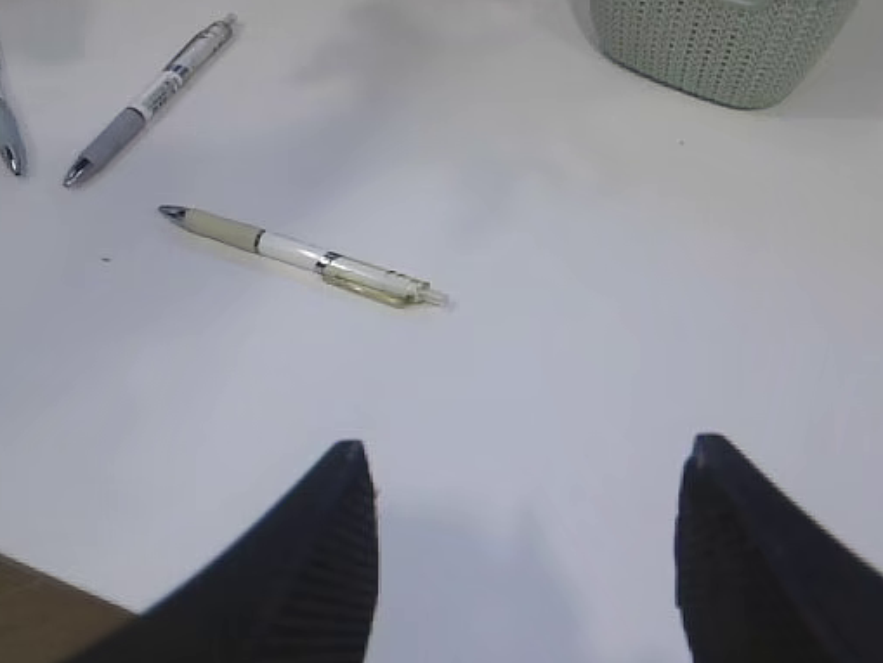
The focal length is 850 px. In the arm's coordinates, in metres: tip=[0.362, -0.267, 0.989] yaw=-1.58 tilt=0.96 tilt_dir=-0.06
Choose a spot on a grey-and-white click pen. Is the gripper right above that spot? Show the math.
Grey-and-white click pen: pixel (392, 288)
Going straight down, the gripper lands at: (472, 660)
Gap right in the picture ≈ -0.040 m
Gap up in the picture ≈ 0.160 m
Picture right, in the arm's axes = (cos(yaw), sin(yaw)) = (cos(-1.58), sin(-1.58)) = (-0.009, -1.000)
Picture up, in the arm's axes = (-sin(yaw), cos(yaw)) = (1.000, -0.009)
Move = gap right · picture right + gap up · picture up = -0.040 · (-0.009, -1.000) + 0.160 · (1.000, -0.009) = (0.160, 0.039) m
Target = tip + move = (0.362, -0.267) + (0.160, 0.039) = (0.522, -0.228) m
Distance to move = √(0.160² + 0.039²) = 0.165 m
Lined up (within 0.02 m)? 0.165 ≥ 0.02, so no
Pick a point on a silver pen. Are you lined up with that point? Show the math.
Silver pen: pixel (214, 37)
Going straight down, the gripper lands at: (472, 660)
Gap right in the picture ≈ -0.154 m
Gap up in the picture ≈ 0.337 m
Picture right, in the arm's axes = (cos(yaw), sin(yaw)) = (cos(-1.58), sin(-1.58)) = (-0.009, -1.000)
Picture up, in the arm's axes = (-sin(yaw), cos(yaw)) = (1.000, -0.009)
Move = gap right · picture right + gap up · picture up = -0.154 · (-0.009, -1.000) + 0.337 · (1.000, -0.009) = (0.338, 0.151) m
Target = tip + move = (0.362, -0.267) + (0.338, 0.151) = (0.700, -0.116) m
Distance to move = √(0.338² + 0.151²) = 0.370 m
Lined up (within 0.02 m)? 0.370 ≥ 0.02, so no
